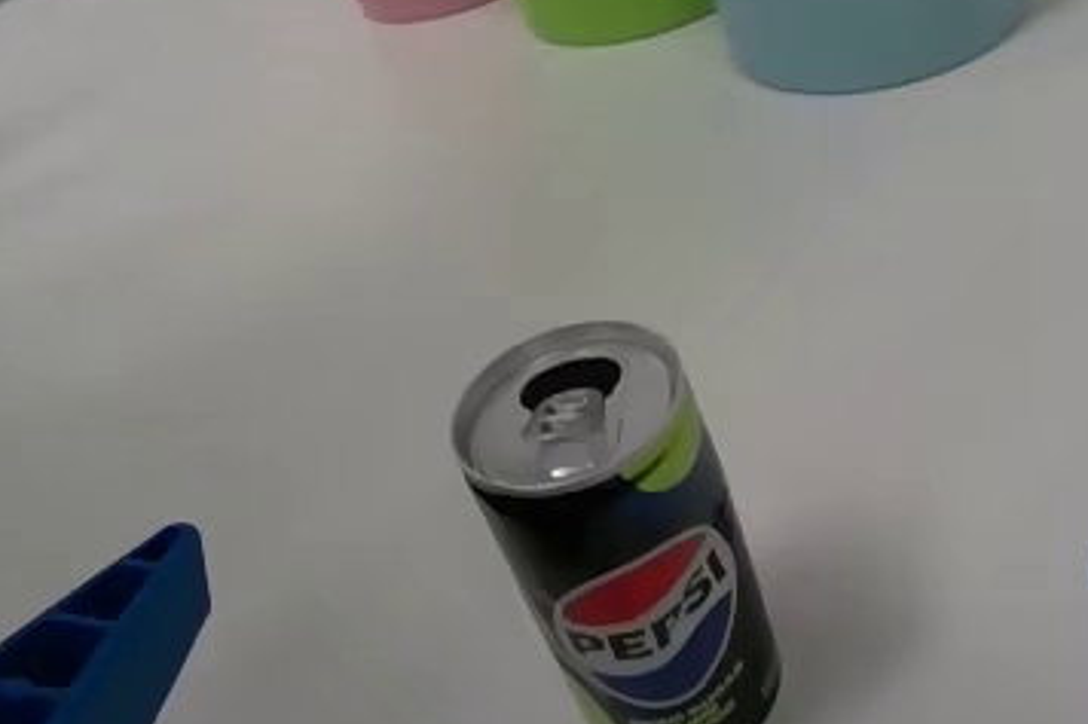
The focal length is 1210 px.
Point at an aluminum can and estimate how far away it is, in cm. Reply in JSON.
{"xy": [624, 557], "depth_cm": 24.7}
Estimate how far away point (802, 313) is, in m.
0.424
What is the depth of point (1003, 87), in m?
0.514
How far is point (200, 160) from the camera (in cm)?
68.0
